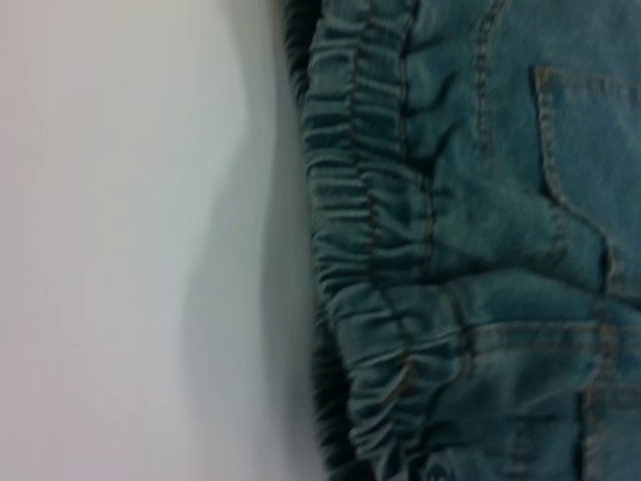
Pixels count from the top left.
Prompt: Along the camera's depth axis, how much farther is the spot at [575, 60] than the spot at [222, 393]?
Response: Just about 10.9 centimeters.

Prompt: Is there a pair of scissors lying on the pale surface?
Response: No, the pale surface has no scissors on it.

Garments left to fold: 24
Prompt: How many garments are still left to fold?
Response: There are 24 garments left to fold.

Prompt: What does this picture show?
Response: It shows part of a blue denim garment with a scrunched elastic band, visible stitching and a pocket-like panel, beside a smooth whitish surface with soft shadows.

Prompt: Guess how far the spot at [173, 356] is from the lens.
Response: Around 18.2 centimeters.

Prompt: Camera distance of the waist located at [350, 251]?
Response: That's 21.3 centimeters.

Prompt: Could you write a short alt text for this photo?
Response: Close-up of a blue denim garment with a gathered elastic edge against a plain pale surface.

